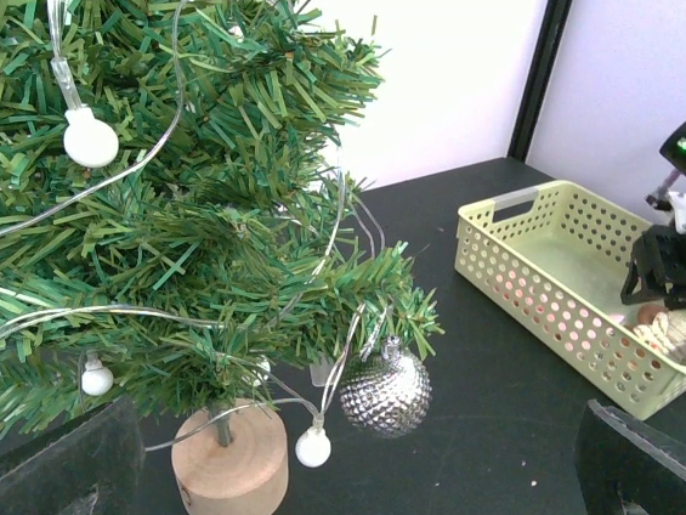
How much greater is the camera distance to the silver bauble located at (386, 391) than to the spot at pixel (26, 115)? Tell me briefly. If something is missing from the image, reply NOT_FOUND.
About 0.077 m.
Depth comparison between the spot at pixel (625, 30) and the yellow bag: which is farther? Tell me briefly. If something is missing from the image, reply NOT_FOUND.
NOT_FOUND
